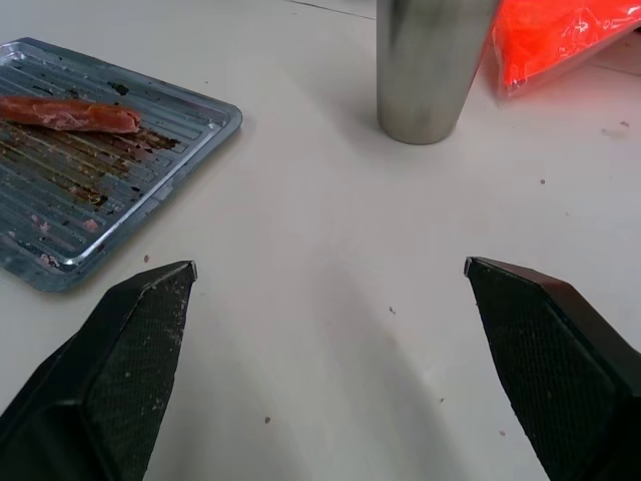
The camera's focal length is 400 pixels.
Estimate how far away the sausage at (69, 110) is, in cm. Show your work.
Physical size ≈ 1.9 cm
Edges: (68, 129), (70, 99)
Apparent size = √((70 − 68)² + (129 − 99)²) = 30 px
Depth = focal length × physical size ÷ apparent size = 400 × 1.9 ÷ 30 = 25.3 cm
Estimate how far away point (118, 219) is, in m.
0.20
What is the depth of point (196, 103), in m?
0.26
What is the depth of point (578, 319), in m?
0.07
